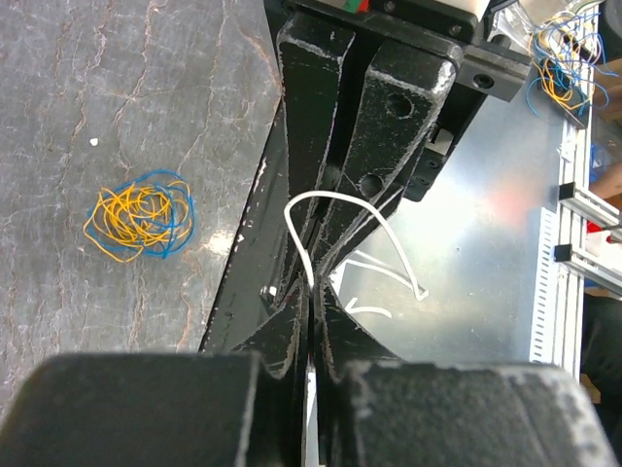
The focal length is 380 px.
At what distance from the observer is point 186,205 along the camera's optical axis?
37.1cm

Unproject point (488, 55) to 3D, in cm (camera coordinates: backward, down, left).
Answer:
(-10.5, -5.0, -4.8)

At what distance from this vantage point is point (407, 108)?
105 millimetres

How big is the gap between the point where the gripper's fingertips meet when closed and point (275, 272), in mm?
256

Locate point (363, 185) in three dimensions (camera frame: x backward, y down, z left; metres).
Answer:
(-0.134, -0.017, -0.016)

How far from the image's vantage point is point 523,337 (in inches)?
21.98

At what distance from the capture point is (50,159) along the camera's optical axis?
0.33 metres

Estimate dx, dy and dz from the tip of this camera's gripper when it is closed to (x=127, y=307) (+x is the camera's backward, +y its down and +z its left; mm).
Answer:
(-186, 46, 165)

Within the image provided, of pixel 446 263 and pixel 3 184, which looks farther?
pixel 446 263

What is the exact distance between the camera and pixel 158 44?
383 millimetres

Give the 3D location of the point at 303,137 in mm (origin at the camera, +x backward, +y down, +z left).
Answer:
(-130, -33, 5)

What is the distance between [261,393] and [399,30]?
0.10 meters

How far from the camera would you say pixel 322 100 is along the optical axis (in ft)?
0.38

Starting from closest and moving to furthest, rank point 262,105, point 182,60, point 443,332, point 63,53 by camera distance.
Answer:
point 63,53, point 182,60, point 262,105, point 443,332

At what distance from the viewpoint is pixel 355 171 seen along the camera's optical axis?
13.0cm

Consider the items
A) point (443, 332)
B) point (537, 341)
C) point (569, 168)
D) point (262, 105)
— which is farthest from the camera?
point (569, 168)

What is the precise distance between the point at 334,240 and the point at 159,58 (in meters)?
0.34

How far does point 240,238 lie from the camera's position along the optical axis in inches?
15.38

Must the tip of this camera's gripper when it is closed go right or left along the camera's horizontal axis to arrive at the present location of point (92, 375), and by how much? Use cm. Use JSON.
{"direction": "left", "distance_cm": 1.7}

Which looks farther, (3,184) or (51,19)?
(51,19)

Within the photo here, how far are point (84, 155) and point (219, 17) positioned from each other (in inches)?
8.35

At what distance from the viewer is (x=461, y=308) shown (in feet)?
1.67

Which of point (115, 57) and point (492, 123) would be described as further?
point (492, 123)

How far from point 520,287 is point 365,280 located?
0.28 m

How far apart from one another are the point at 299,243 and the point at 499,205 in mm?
513

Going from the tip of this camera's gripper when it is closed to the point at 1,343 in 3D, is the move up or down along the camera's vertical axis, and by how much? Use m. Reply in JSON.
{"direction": "down", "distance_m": 0.065}

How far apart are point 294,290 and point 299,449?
5.9 centimetres
